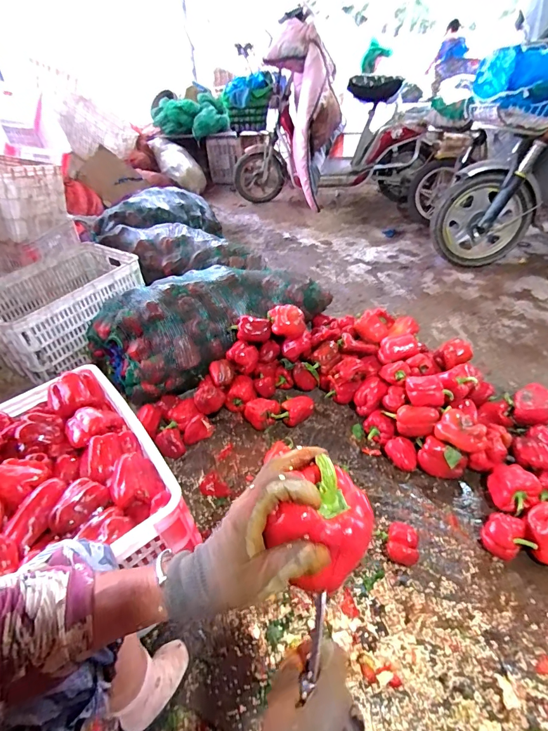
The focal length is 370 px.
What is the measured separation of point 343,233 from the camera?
6.772 feet

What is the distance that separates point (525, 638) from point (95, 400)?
98.8 cm

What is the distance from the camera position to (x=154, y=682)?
1.898 ft

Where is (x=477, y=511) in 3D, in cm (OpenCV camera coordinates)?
(47.9, 34.3, 87.6)

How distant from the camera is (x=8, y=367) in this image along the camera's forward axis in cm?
136.8

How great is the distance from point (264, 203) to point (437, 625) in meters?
2.421

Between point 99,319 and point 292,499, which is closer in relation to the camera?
point 292,499

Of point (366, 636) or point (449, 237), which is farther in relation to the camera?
point (449, 237)

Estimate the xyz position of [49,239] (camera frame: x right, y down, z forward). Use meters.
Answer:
(-0.966, -0.541, 1.602)

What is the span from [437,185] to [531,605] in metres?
1.968

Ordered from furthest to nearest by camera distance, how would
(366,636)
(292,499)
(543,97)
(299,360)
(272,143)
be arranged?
1. (272,143)
2. (543,97)
3. (299,360)
4. (366,636)
5. (292,499)

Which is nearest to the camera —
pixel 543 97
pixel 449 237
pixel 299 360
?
pixel 299 360

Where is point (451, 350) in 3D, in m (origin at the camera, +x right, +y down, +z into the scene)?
(0.528, -0.044, 1.111)

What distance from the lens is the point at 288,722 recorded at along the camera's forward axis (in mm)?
271

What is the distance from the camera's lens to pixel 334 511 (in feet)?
1.054

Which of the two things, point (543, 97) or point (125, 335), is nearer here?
point (125, 335)

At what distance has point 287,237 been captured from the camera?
207.7 cm

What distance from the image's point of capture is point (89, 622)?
1.015ft

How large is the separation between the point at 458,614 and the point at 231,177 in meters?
2.697

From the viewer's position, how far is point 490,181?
1.524m

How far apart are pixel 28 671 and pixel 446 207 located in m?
1.882

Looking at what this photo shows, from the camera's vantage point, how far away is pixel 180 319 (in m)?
1.135

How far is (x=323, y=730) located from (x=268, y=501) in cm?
15.9
